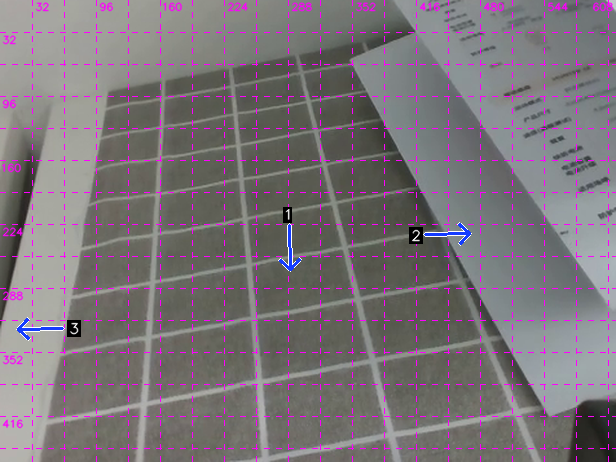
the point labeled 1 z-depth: 362 mm
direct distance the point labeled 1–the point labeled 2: 84 mm
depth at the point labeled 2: 358 mm
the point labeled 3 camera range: 366 mm
